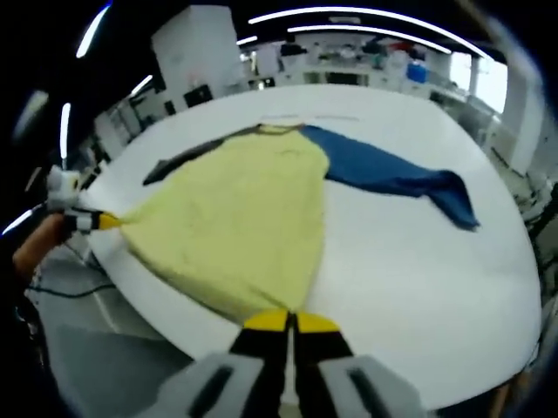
- Tell me if point (294, 198) is farther away than point (255, 163).
- no
- What is the distance between the camera and point (323, 135), in inches? A rough figure will do. Spell it out.
- fourteen inches
- Guess how far point (303, 326) is from the lens. Answer in inches. A rough figure will do. Spell it out.
- four inches
- ok so point (184, 150) and point (432, 168), which one is further away from the camera in this shot
- point (184, 150)
- Estimate the distance from the camera to point (407, 337). Answer in inches. A rough figure will do. Spell it out.
- five inches
